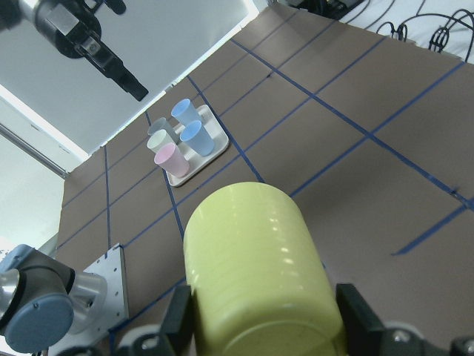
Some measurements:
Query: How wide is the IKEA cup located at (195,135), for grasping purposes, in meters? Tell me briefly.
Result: My estimate is 0.064 meters.
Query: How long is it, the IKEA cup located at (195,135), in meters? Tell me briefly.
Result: 0.108 meters, roughly.
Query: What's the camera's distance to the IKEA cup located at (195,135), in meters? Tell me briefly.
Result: It's 0.963 meters away.
